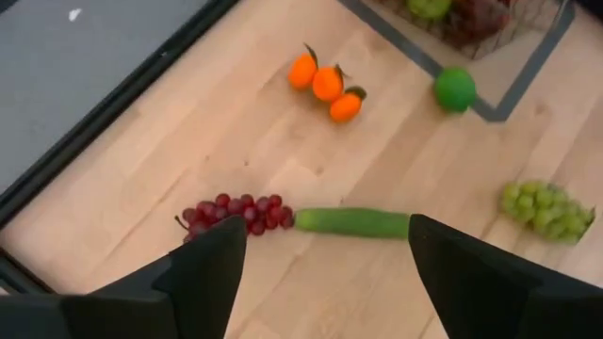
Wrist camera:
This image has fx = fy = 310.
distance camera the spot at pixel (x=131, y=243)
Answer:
37cm.
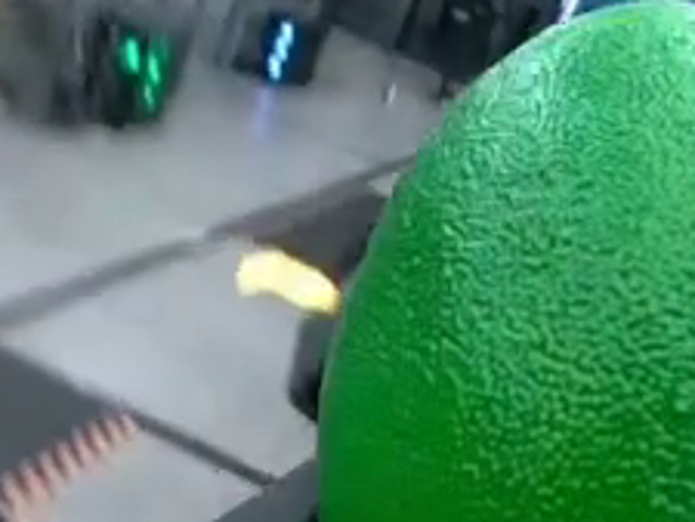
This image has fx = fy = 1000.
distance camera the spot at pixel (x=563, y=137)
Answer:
8cm.
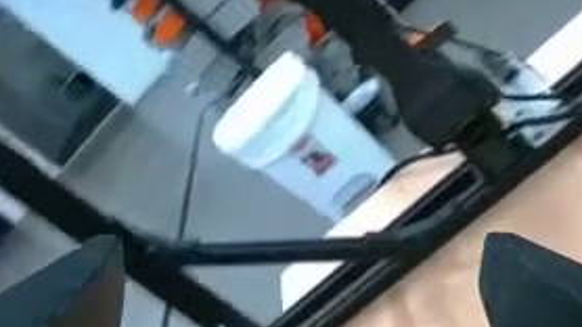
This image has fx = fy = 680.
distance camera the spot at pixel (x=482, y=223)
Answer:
74cm.
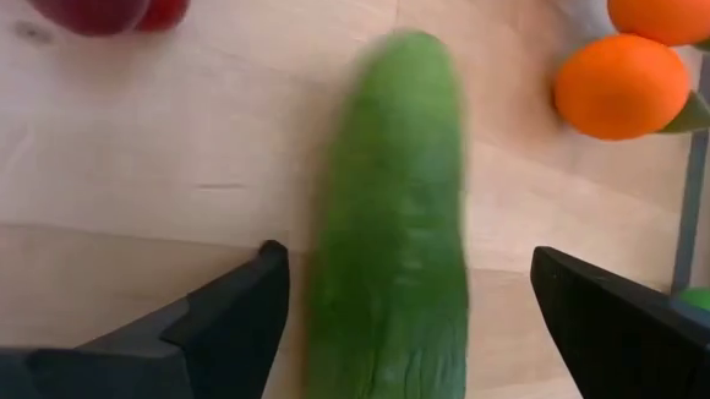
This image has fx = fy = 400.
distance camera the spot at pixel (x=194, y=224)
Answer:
9cm.
